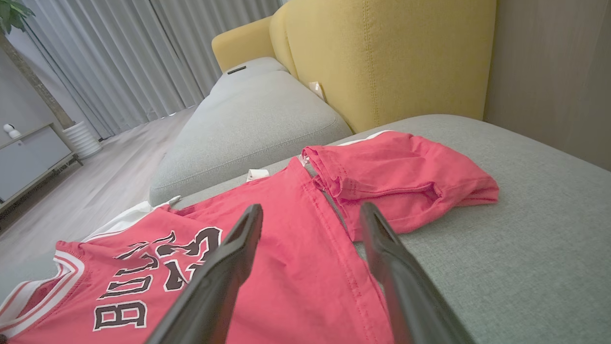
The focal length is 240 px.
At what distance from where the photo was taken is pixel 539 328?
0.430 ft

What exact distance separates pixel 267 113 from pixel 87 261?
537 millimetres

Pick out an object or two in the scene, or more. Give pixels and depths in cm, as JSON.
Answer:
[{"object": "yellow backrest", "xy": [385, 54], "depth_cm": 48.7}]

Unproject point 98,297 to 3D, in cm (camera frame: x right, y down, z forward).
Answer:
(-22.0, 13.2, 23.8)

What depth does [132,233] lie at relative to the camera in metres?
0.333

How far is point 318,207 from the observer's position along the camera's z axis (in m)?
0.267

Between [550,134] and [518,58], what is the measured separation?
165 millimetres

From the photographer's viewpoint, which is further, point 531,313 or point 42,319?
point 42,319

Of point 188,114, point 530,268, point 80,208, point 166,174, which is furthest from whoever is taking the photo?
point 188,114

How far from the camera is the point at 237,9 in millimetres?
3139

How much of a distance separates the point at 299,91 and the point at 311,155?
0.672 metres

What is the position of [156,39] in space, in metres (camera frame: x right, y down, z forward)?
(-1.866, -1.655, 3.094)

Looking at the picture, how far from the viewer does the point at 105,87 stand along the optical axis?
3210 millimetres

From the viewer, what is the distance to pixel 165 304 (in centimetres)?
21.1

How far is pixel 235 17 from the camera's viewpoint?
317.0 cm

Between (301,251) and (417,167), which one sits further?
(417,167)

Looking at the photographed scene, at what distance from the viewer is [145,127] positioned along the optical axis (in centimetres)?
319.5

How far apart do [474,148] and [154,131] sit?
10.567 feet
